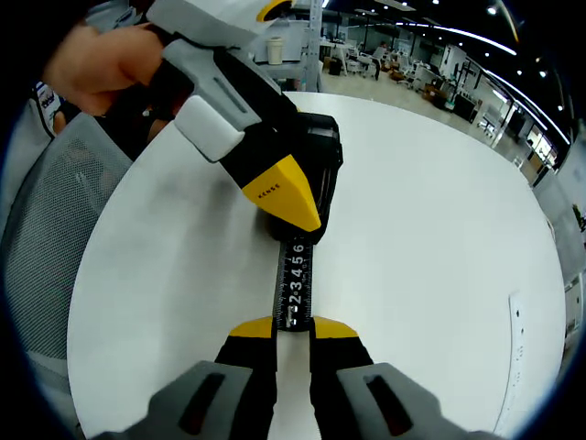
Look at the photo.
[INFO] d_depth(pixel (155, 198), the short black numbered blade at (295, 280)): 56 mm.
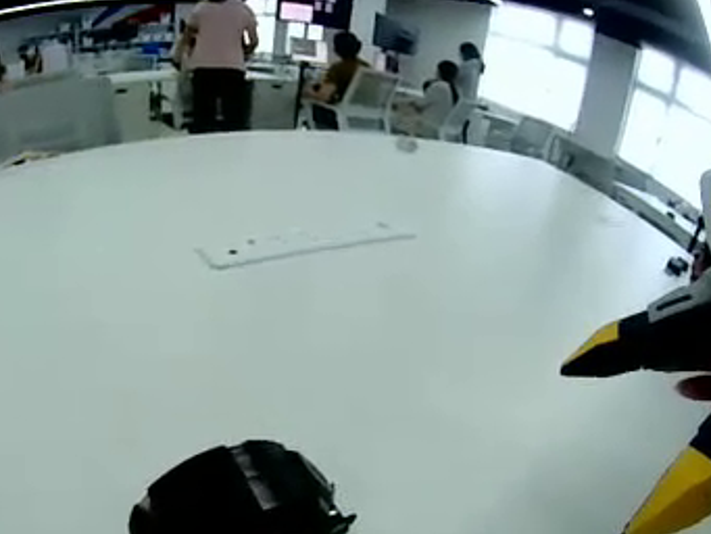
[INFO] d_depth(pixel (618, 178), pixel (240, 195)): 3890 mm.
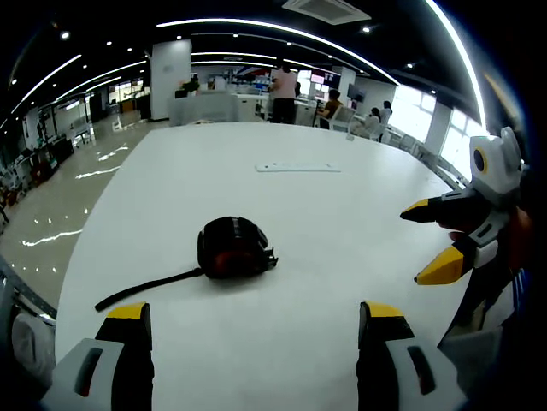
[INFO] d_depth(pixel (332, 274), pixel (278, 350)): 89 mm.
